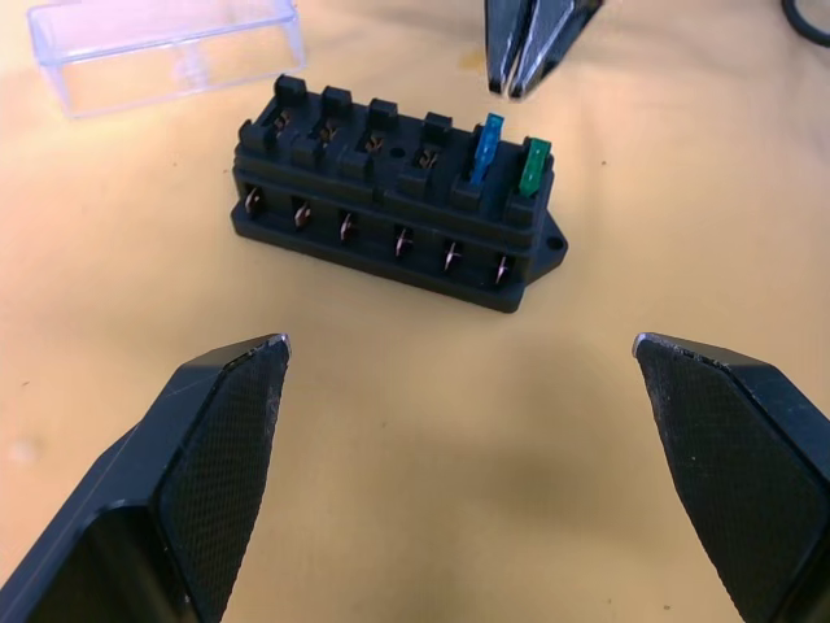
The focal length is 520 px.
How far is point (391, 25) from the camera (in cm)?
22.8
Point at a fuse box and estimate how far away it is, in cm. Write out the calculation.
Pixel: (397, 212)
Edges: (239, 138), (561, 231)
Apparent size = √((561 - 239)² + (231 - 138)²) = 335 px
Real size ≈ 10.2 cm
Distance from the camera = focal length × real size / apparent size = 520 × 10.2 / 335 = 15.8 cm
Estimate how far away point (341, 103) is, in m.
0.157
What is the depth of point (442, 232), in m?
0.146
